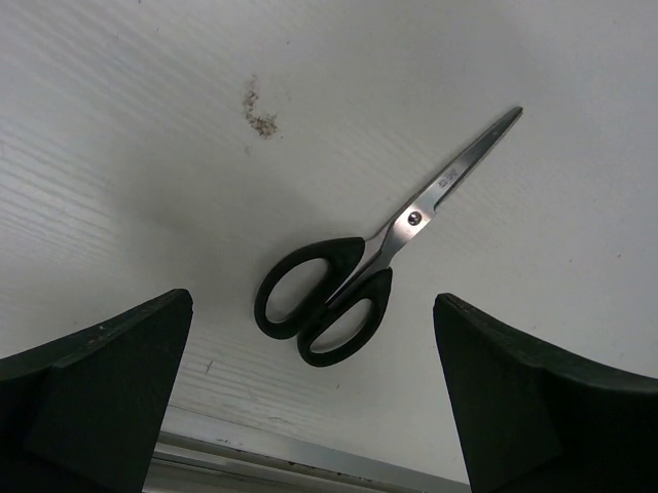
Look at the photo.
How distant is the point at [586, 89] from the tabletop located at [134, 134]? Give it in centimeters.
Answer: 20.5
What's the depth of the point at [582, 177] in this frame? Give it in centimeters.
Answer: 21.3
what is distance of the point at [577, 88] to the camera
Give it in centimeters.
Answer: 19.1
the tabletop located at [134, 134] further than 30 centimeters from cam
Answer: No
